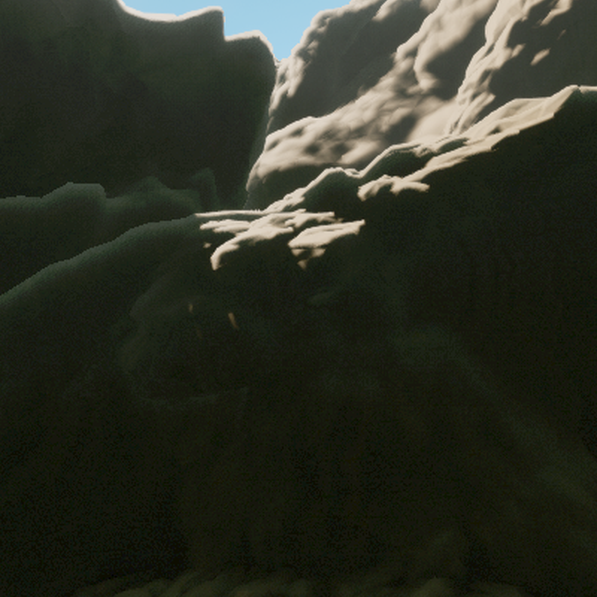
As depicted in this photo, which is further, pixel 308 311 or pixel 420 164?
pixel 420 164

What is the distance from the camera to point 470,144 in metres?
16.1

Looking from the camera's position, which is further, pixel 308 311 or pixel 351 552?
pixel 308 311

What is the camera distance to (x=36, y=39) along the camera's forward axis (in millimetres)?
32093

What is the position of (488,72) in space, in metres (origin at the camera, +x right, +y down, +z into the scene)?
(23.23, -27.74, 57.92)

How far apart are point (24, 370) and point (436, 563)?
41.6 feet

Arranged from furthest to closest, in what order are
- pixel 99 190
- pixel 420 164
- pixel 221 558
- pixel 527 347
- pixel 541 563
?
pixel 99 190
pixel 420 164
pixel 527 347
pixel 221 558
pixel 541 563

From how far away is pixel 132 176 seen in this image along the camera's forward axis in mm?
32892

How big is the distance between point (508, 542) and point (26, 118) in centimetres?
3607

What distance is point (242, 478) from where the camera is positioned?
11.8 metres

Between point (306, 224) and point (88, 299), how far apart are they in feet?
23.6

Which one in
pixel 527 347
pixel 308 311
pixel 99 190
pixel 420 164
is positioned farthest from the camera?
pixel 99 190

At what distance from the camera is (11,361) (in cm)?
1482

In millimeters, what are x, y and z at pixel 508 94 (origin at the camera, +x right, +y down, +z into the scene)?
(24688, -24105, 55952)

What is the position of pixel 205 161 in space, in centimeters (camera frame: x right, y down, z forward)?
(-838, -1229, 4230)

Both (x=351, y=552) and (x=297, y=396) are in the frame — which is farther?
(x=297, y=396)

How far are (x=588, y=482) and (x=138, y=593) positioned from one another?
36.1 ft

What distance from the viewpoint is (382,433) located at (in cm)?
1183

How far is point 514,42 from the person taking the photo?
56118 millimetres

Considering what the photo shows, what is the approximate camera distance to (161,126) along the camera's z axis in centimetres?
4018

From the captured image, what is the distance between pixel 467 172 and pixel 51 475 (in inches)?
607

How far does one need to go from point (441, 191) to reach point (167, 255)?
9106 mm

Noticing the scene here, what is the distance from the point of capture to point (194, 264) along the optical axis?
14575mm
